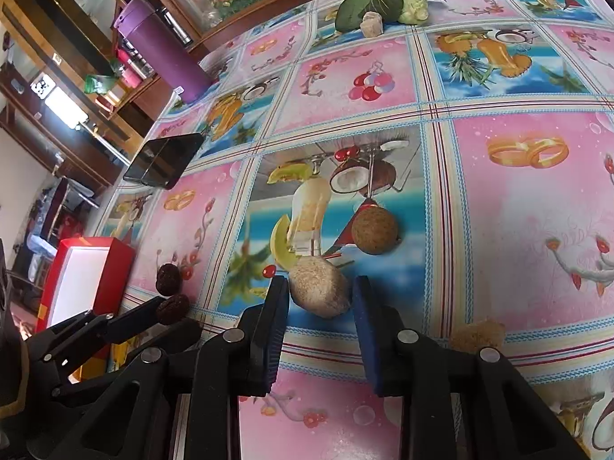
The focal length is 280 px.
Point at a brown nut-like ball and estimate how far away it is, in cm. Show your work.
Position in the image: (375, 230)
Edges: (374, 206), (374, 254)
Apparent size = 254 - 206 = 48 px
Actual size ≈ 2.2 cm
Depth = focal length * actual size / apparent size = 280 * 2.2 / 48 = 12.8 cm
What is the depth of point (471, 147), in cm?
13.9
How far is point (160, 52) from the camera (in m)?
0.333
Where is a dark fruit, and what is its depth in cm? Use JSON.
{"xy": [173, 309], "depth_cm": 16.3}
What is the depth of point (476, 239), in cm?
11.4
